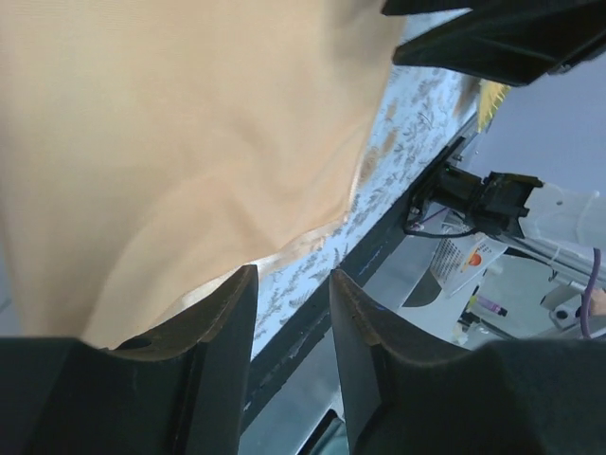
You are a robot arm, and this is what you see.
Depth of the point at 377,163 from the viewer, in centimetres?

35.5 cm

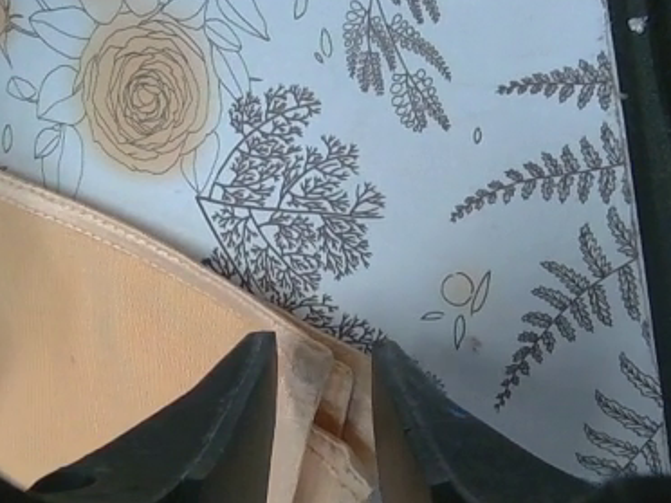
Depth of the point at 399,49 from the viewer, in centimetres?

15.2 cm

